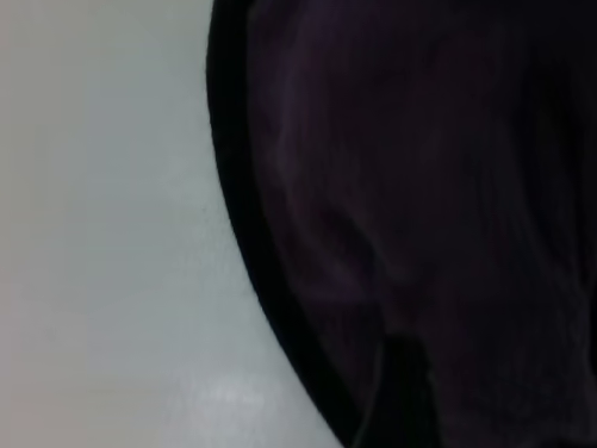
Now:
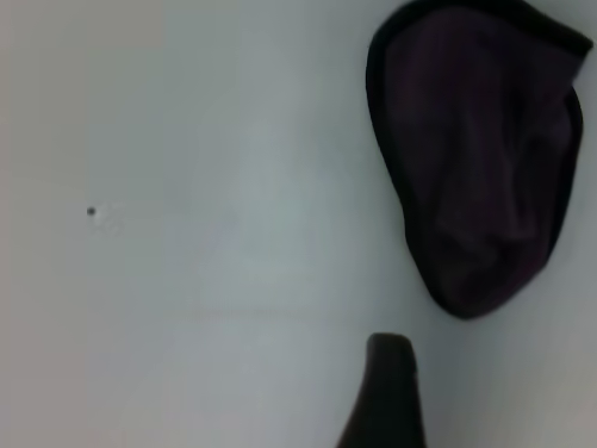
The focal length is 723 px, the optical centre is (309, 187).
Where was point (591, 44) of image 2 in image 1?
out of view
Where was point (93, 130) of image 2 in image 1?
out of view
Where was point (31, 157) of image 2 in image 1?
out of view
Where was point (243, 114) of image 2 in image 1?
out of view
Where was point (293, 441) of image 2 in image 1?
out of view
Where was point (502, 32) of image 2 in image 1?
out of view
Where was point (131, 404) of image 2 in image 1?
out of view
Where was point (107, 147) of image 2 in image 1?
out of view
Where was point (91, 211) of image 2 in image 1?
out of view
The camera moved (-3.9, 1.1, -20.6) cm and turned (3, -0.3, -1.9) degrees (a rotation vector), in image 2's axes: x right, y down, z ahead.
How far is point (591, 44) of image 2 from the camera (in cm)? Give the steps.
Match in image 1: out of view, so can't triangulate
Depth by eye ≈ 37.4 cm
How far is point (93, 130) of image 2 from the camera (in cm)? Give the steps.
Match in image 1: out of view, so can't triangulate
Depth by eye ≈ 37.9 cm
